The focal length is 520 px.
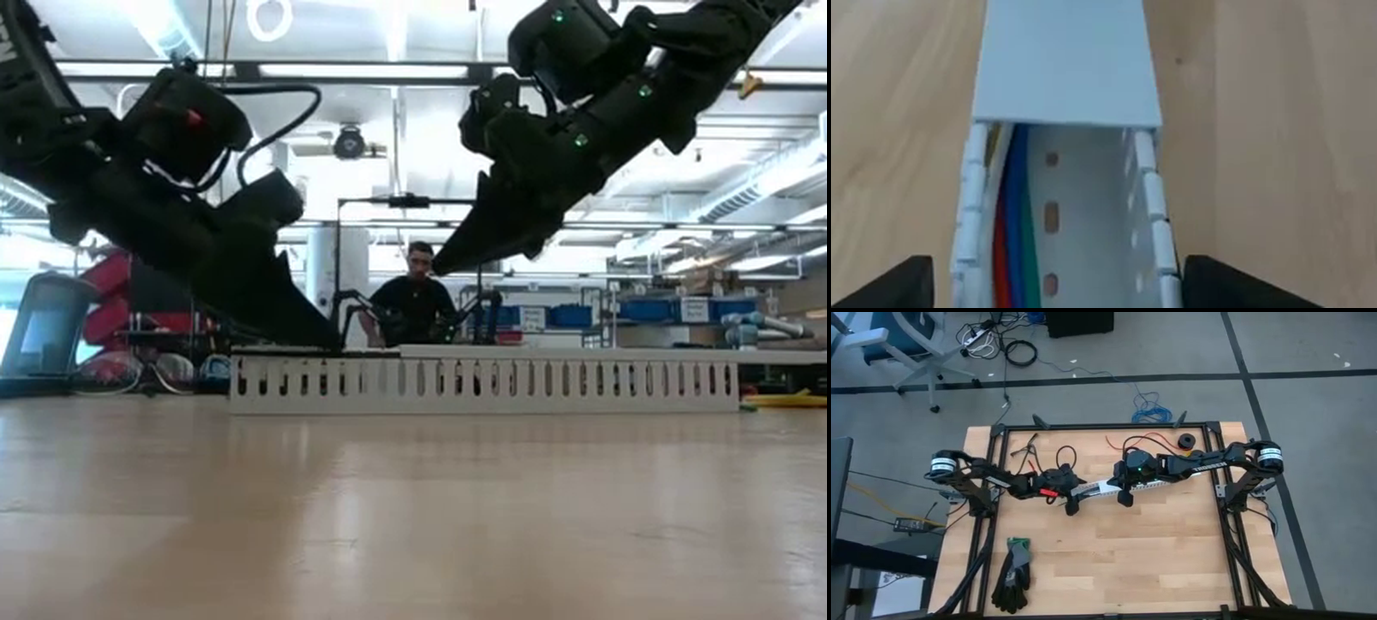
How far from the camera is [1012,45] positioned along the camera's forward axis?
0.147 meters

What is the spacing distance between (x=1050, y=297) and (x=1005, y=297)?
0.014 meters

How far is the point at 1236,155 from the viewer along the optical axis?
0.686 feet

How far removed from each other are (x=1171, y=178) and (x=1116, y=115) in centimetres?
6.7

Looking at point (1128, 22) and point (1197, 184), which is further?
point (1197, 184)

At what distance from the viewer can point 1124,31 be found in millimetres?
158

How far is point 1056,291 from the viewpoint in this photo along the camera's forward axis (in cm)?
15.0

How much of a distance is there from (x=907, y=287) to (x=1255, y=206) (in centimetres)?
14.1

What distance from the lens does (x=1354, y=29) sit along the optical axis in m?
0.274

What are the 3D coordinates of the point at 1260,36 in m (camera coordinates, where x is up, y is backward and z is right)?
(0.054, -0.261, 0.071)

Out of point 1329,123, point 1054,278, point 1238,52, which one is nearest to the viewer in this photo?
point 1054,278

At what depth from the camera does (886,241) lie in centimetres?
16.3

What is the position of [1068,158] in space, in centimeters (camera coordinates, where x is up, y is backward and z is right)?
(-0.2, -17.6, -1.2)

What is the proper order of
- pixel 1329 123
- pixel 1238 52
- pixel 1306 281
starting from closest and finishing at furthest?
pixel 1306 281, pixel 1329 123, pixel 1238 52

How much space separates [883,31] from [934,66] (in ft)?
0.120

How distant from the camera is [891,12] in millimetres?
242

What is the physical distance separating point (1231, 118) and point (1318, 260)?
6.6 centimetres

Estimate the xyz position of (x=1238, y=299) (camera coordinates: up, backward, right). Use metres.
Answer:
(-0.024, -0.088, 0.022)

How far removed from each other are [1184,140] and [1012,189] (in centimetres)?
7.8

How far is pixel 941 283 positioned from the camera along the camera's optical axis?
6.14 inches

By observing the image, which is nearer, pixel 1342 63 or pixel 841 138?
pixel 841 138

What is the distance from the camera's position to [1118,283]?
155 mm

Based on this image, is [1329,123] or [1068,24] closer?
[1068,24]
